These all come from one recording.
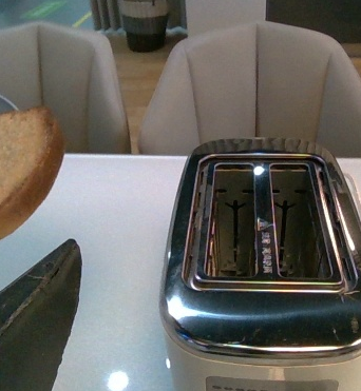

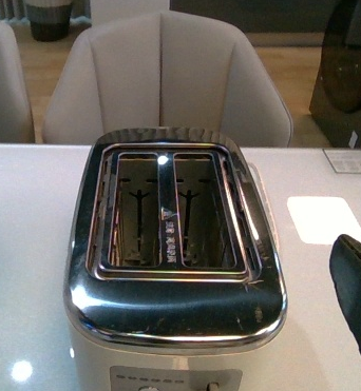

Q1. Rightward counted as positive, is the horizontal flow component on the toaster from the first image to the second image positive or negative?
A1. Negative

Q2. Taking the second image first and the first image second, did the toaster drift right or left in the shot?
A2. Right

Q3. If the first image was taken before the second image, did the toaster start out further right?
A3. Yes

